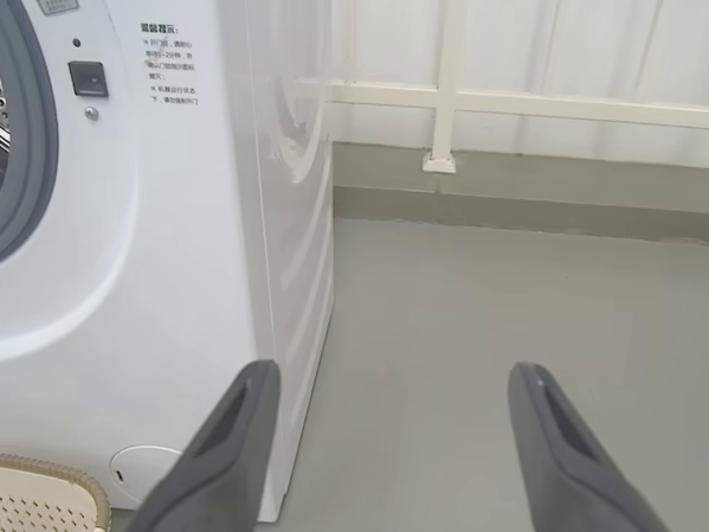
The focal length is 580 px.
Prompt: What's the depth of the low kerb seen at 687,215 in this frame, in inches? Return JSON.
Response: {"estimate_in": 45.2}

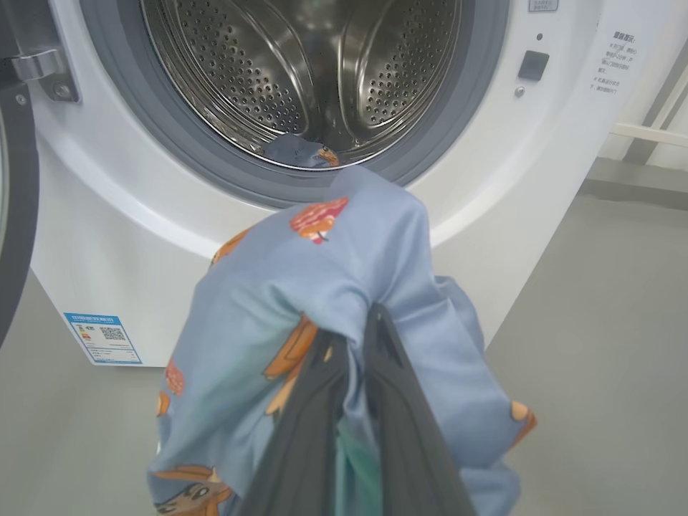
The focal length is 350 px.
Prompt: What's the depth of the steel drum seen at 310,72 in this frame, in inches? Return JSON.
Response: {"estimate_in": 24.0}

